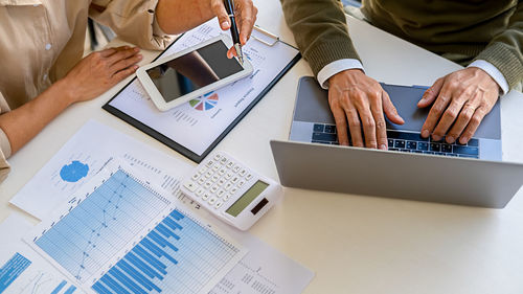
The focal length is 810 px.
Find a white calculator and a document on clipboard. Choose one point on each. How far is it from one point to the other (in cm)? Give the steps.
White calculator: at (231, 190), depth ≈ 132.5 cm
Document on clipboard: at (209, 107), depth ≈ 144.5 cm
Gap in the image plane ≈ 14.9 cm
Depth gap = 144.5 - 132.5 = 12.0 cm
Distance = √(gap in the image plane² + depth gap²) = √(14.9² + 12.0²) = 19.1 cm
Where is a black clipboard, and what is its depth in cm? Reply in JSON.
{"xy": [227, 129], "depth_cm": 141.4}
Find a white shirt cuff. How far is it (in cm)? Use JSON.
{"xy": [337, 69], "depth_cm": 142.4}
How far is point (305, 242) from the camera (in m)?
1.292
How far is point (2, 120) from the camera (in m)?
1.410
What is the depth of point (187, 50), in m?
1.503
